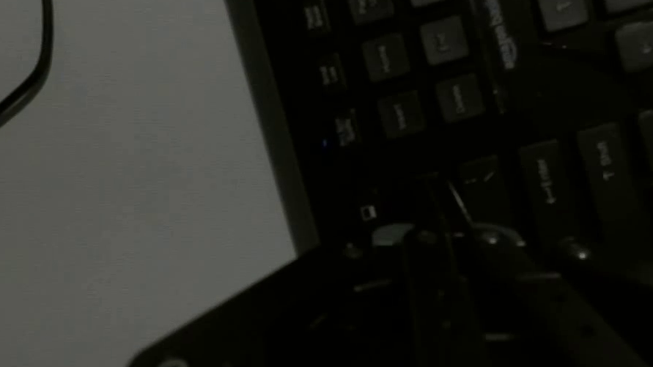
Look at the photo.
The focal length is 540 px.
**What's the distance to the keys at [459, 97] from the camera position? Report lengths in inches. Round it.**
~7 in

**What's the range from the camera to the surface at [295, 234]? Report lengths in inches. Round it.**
~8 in

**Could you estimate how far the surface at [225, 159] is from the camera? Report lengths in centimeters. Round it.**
~20 cm

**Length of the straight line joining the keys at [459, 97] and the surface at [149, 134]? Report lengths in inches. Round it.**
~5 in

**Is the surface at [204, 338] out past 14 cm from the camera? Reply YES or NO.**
NO

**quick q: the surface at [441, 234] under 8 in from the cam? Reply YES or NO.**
YES

